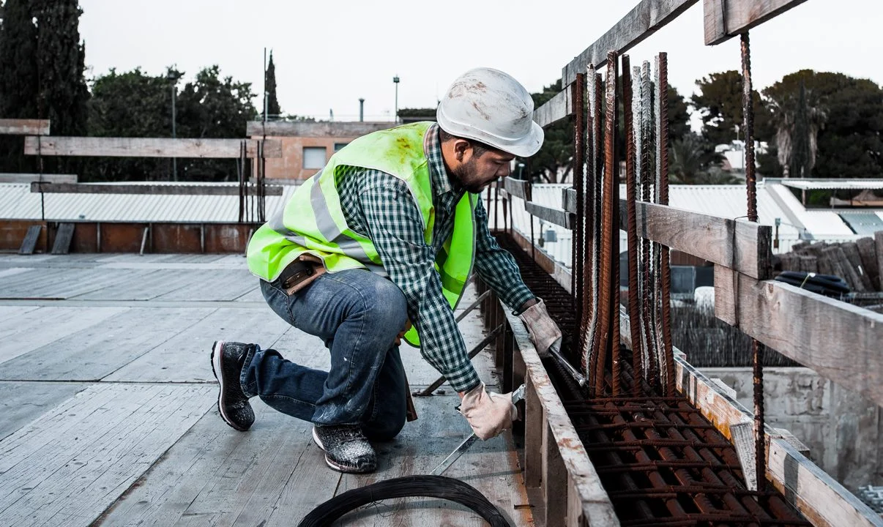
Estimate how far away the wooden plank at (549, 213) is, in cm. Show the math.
Endpoints: (524, 204), (574, 222)
Real span: about 31.9 cm
Apparent span = sqrt((574 - 524)^2 + (222 - 204)^2) = 53 px
Focal length: about 840 px
Depth = focal length * real span / apparent span = 840 * 31.9 / 53 = 505.6 cm
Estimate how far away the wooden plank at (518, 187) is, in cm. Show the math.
Endpoints: (502, 181), (531, 193)
Real span: about 25.9 cm
Apparent span = sqrt((531 - 502)^2 + (193 - 181)^2) = 31 px
Depth = focal length * real span / apparent span = 840 * 25.9 / 31 = 701.8 cm
